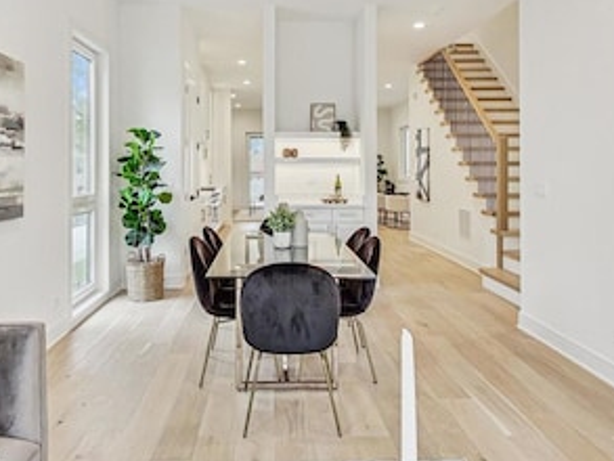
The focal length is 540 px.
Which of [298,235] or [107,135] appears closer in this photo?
[298,235]

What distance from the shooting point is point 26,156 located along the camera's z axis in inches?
134

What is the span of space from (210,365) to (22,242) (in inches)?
58.6

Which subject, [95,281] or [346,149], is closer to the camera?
[95,281]

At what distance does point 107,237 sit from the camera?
17.7 ft

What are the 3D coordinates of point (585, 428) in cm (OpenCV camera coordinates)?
(139, 97, 294)

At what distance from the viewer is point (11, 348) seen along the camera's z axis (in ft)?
6.51

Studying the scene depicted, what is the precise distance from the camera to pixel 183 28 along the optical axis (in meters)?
5.70

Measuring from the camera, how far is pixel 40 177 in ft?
12.1

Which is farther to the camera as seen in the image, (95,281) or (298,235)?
(95,281)

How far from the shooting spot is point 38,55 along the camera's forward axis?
11.5ft

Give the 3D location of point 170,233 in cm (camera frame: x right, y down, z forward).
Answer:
(-151, 0, 586)

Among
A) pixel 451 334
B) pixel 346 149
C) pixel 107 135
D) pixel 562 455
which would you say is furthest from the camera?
pixel 346 149

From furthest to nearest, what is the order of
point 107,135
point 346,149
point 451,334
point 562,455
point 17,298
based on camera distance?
1. point 346,149
2. point 107,135
3. point 451,334
4. point 17,298
5. point 562,455

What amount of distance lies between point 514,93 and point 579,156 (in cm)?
432

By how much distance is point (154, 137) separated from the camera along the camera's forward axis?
532cm

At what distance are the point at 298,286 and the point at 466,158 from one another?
5.32 m

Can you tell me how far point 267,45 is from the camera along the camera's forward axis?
5691 millimetres

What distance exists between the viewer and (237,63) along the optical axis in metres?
8.68

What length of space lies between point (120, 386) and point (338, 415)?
1.35 meters

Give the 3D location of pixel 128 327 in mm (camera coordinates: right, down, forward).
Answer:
(-1504, 784, 4531)

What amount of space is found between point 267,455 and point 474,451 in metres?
0.97

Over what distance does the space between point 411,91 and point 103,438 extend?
8.53 m
